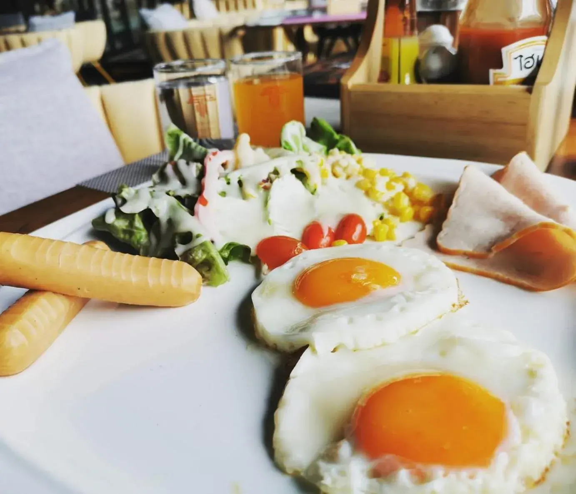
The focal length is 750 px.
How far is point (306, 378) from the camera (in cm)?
32.8
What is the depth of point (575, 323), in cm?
35.0
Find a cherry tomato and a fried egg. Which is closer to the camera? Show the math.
Cherry tomato: pixel (278, 250), depth ≈ 40.6 cm
Fried egg: pixel (352, 298), depth ≈ 36.3 cm
Comparison: 36.3 < 40.6
Closer to the camera: fried egg
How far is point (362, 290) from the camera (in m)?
0.365
